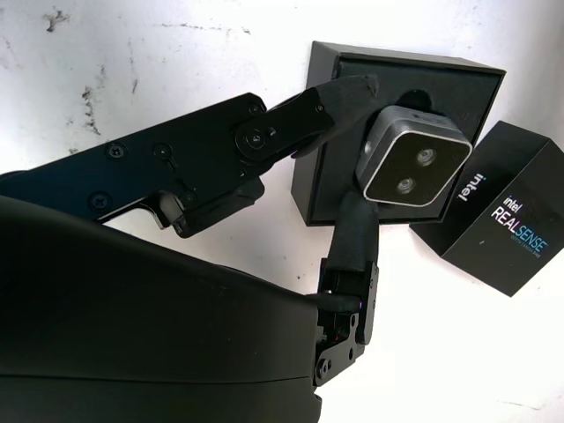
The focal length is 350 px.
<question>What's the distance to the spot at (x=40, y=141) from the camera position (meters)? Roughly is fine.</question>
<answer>about 0.18 m</answer>
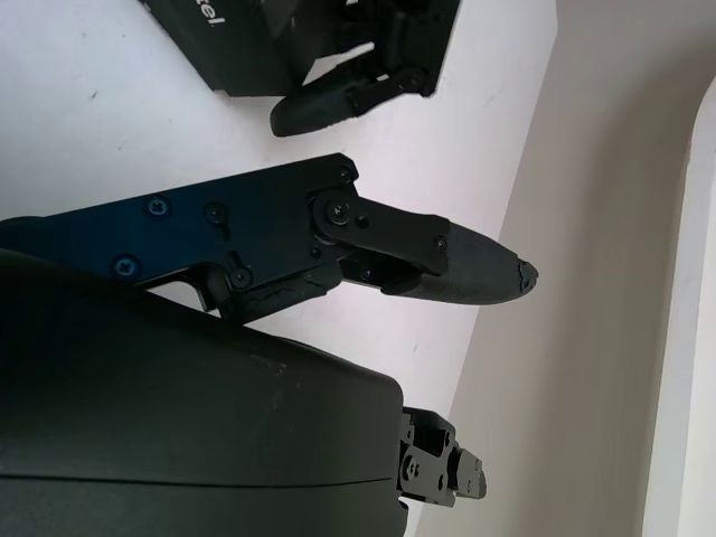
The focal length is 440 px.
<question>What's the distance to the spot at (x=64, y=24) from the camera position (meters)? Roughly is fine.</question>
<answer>about 0.17 m</answer>
